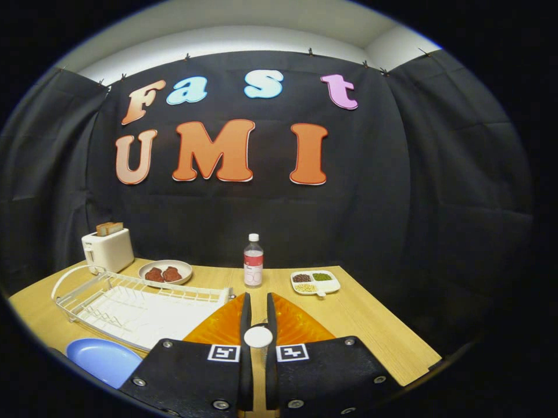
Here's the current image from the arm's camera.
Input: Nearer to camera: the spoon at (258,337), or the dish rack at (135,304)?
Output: the spoon
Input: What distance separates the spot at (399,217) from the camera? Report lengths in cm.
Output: roughly 75 cm
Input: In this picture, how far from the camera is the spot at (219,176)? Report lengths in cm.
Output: roughly 70 cm
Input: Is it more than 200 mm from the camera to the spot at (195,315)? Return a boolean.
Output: true
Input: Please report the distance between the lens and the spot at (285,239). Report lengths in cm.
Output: roughly 74 cm
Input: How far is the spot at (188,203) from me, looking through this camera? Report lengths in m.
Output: roughly 0.70 m
